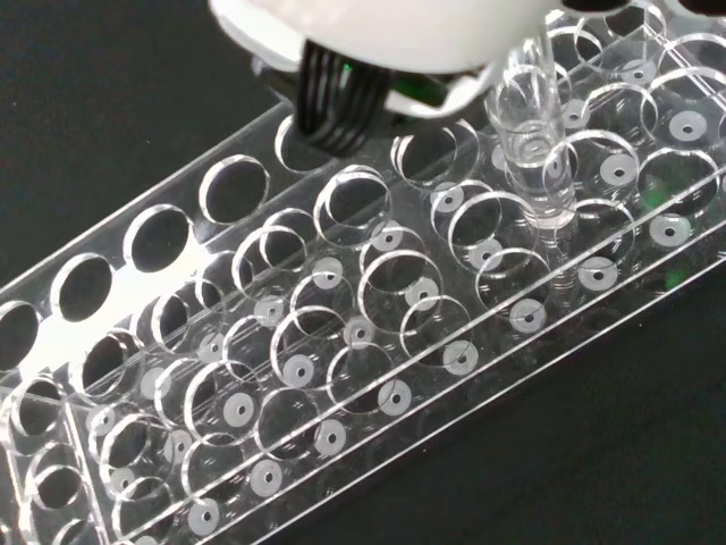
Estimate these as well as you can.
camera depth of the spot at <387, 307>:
22.7 centimetres
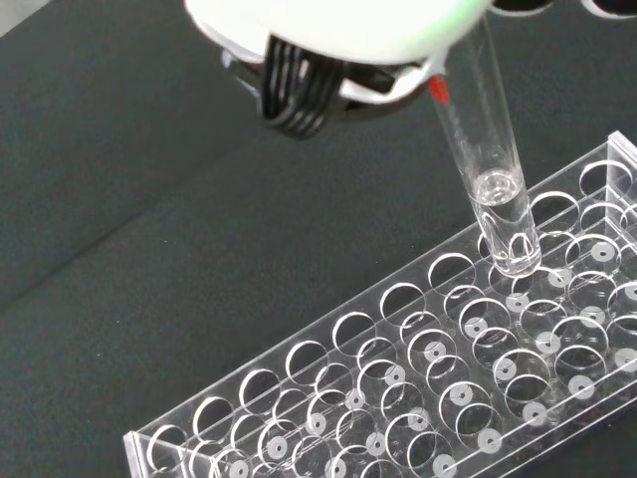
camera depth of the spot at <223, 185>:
42.3 centimetres
